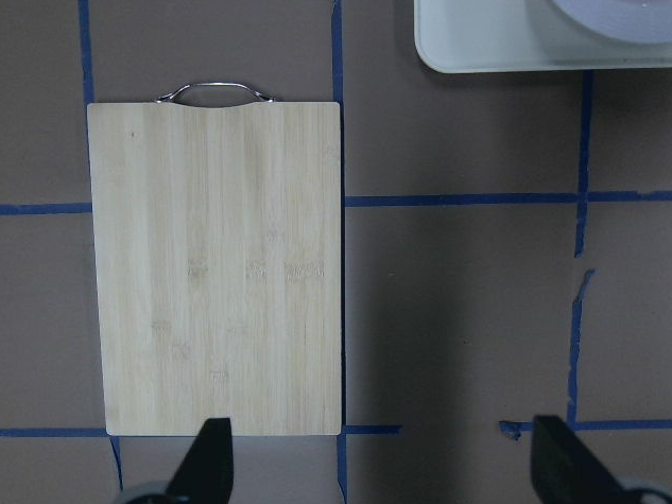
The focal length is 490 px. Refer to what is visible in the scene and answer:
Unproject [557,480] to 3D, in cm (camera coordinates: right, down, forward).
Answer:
(5.8, 6.0, 12.7)

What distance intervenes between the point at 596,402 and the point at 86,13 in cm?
63.7

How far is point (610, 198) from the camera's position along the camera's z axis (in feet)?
1.56

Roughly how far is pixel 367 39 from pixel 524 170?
19.6 cm

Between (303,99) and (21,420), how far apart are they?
0.45 metres

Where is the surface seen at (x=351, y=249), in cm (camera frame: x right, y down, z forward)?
(1.6, -0.2, 49.1)

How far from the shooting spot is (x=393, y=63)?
18.41 inches

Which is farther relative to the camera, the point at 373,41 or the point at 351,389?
the point at 351,389

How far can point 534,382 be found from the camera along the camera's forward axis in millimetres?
505

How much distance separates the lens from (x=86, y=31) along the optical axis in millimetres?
469

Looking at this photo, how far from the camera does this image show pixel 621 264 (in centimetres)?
48.4

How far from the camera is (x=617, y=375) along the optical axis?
1.645ft

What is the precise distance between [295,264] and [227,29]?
0.768 ft

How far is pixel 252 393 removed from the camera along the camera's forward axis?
1.664 ft

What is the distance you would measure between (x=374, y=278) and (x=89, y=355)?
0.30 meters

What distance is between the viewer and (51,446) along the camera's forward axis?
52.4 cm

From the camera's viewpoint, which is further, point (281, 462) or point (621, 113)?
point (281, 462)

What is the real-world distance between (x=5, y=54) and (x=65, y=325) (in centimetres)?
27.1

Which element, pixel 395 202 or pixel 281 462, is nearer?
pixel 395 202

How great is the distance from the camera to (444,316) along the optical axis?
49.8cm

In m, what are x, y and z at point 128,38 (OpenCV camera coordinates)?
(-0.197, -0.204, 0.469)
